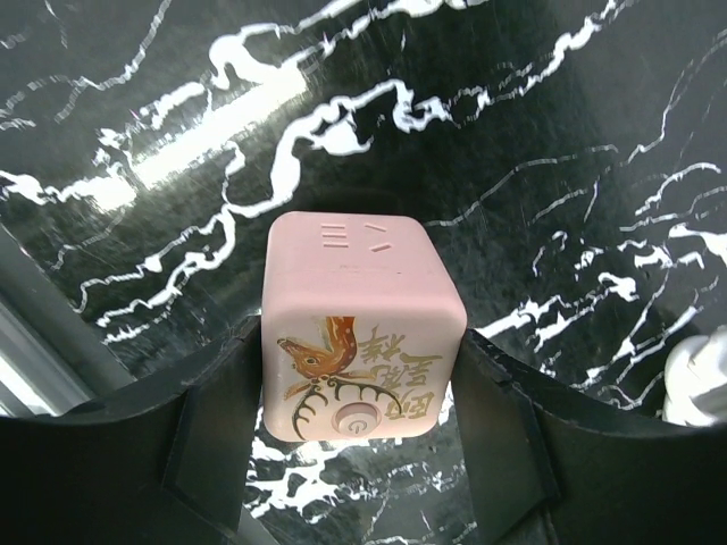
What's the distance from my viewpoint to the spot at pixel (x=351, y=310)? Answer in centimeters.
11.6 cm
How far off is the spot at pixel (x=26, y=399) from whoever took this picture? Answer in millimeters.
209 mm
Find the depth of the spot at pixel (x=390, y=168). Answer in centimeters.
18.7 cm
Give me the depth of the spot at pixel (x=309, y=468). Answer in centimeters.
23.5 cm
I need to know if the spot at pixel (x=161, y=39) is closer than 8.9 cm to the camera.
nope
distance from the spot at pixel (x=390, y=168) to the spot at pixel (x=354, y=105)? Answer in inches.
1.1 in
